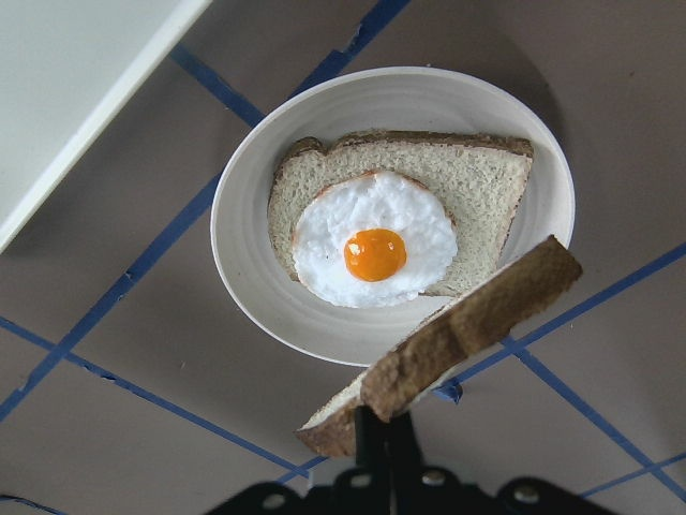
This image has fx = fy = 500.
pixel (531,394) observed depth: 0.405 metres
pixel (371,75) depth estimate: 0.215 metres
closer to camera (pixel (520,127) vs pixel (316,386)): pixel (520,127)
range to pixel (375,494): 0.108 metres
more distant of pixel (112,429) / pixel (12,199): pixel (112,429)
